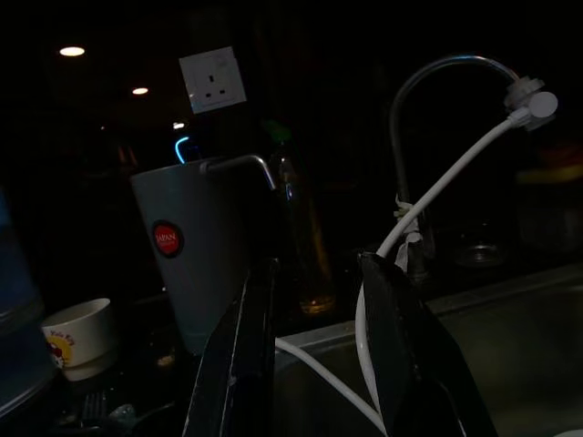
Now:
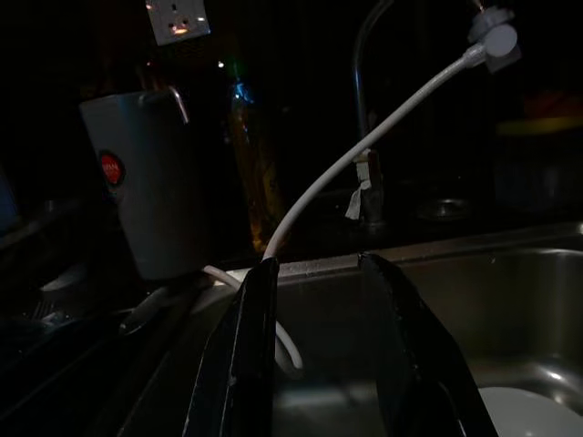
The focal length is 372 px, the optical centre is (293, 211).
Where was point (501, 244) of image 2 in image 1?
[545, 284]
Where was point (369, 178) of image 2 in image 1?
[418, 231]
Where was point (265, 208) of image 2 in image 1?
[316, 268]
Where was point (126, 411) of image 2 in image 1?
out of view
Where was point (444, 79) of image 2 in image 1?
[494, 138]
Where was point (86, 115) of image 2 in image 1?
[139, 185]
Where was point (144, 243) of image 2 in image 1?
[199, 316]
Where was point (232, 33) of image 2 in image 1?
[268, 100]
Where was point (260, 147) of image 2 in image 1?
[310, 207]
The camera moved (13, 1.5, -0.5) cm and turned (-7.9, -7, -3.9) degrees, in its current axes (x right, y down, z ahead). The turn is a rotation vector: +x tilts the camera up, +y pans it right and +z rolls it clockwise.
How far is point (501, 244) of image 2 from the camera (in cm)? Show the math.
In image 1: (545, 284)
Lens distortion: small
With the camera's turn undone = (545, 284) rotated by (7.9, 7, 3.9) degrees = (607, 256)
Disparity in x = 607 - 501 = 106 px
Pixels from centre = 607 - 293 = 314 px
Depth = (focal length * move right - pixels from centre * move ahead) / disparity = (372 * 13 - 314 * (-0.5)) / 106 = (4836 - (-157)) / 106 = 4993 / 106 = 47.1 cm
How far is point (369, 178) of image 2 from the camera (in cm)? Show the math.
In image 1: (418, 231)
Lens distortion: small
With the camera's turn undone = (418, 231) rotated by (7.9, 7, 3.9) degrees = (471, 190)
Disparity in x = 471 - 369 = 102 px
Pixels from centre = 471 - 293 = 178 px
Depth = (focal length * move right - pixels from centre * move ahead) / disparity = (372 * 13 - 178 * (-0.5)) / 102 = (4836 - (-89)) / 102 = 4925 / 102 = 48.3 cm
